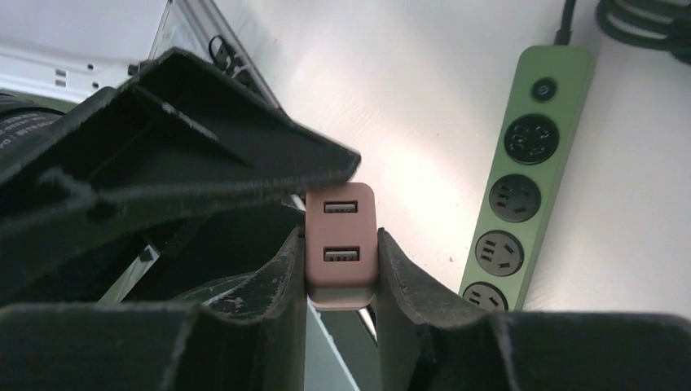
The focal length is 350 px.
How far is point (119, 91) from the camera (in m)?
0.112
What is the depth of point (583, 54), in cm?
23.3
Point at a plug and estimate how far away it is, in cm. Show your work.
Location: (341, 257)
Endpoints: (341, 186), (341, 309)
Size in pixels = 309 − 186 = 123 px
Actual size ≈ 4.5 cm
Distance = focal length × actual size / size in pixels = 350 × 4.5 / 123 = 12.8 cm
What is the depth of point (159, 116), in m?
0.123
